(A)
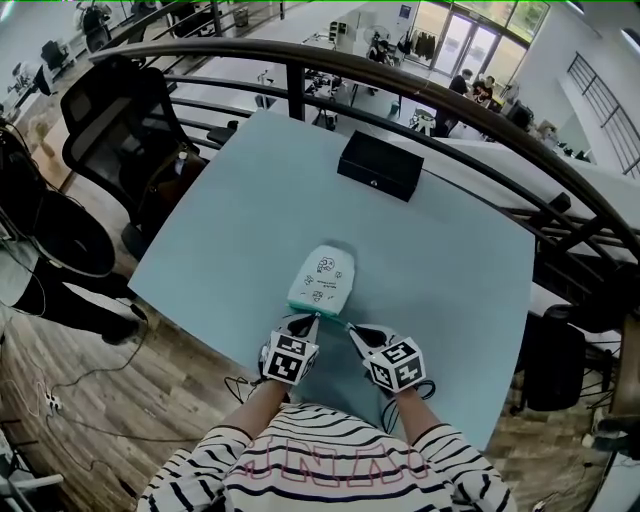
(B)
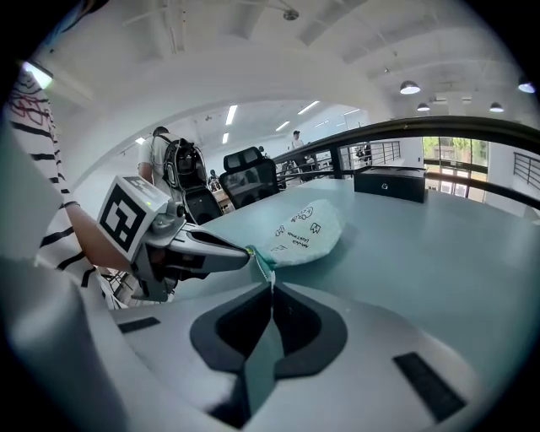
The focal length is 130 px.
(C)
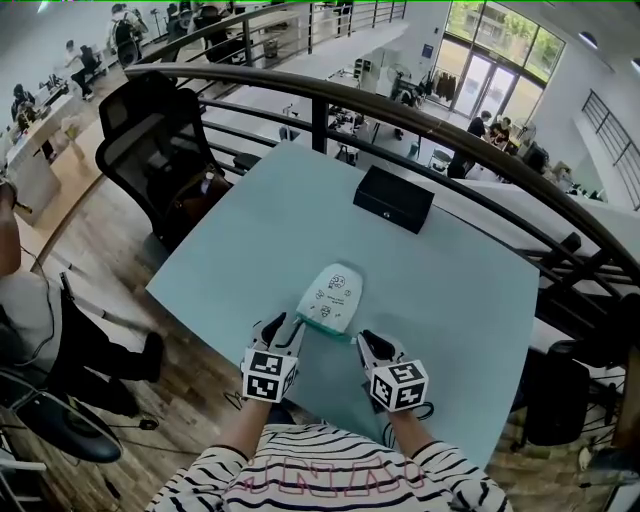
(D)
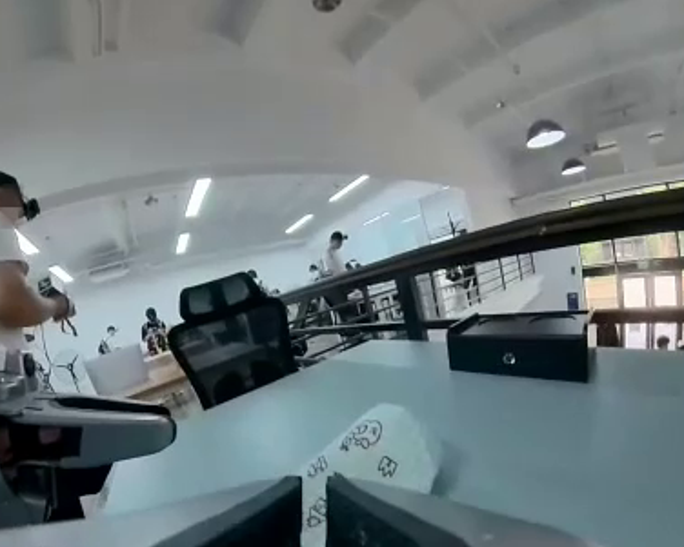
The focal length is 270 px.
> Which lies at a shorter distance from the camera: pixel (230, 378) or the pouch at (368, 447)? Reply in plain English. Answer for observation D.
Comparing pixel (230, 378) and the pouch at (368, 447), the smaller distance from the camera belongs to the pouch at (368, 447).
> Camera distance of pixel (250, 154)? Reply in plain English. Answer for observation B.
The camera is separated from pixel (250, 154) by 108.1 cm.
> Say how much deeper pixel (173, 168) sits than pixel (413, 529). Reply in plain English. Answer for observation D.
The camera's distance to pixel (173, 168) is greater than its distance to pixel (413, 529) by 184.8 cm.
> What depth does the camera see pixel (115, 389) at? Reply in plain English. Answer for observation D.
Looking through the camera, pixel (115, 389) is about 117.3 cm away.
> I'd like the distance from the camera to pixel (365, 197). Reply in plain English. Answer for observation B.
Pixel (365, 197) sits 37.1 cm from the camera.
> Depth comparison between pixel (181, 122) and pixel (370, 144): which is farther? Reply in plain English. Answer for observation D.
From the camera's viewpoint, the farther of pixel (181, 122) and pixel (370, 144) is pixel (370, 144).
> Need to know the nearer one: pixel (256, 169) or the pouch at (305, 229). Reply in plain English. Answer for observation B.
From the camera's viewpoint, the closer of pixel (256, 169) and the pouch at (305, 229) is the pouch at (305, 229).
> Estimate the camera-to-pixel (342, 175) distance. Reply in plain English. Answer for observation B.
The z-distance from the camera to pixel (342, 175) is 74.4 cm.
